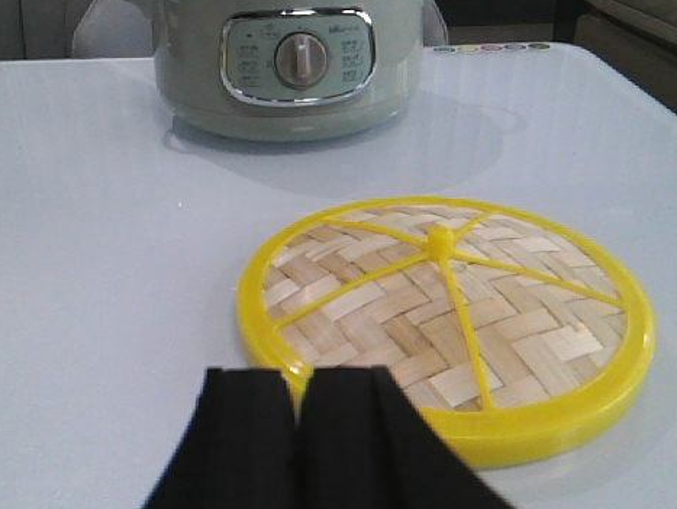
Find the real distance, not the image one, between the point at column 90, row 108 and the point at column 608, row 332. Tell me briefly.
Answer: Somewhere around 536 millimeters.
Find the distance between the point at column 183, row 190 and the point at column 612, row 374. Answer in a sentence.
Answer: It comes to 333 millimeters.
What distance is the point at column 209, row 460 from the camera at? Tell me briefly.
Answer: Close to 90 millimeters.
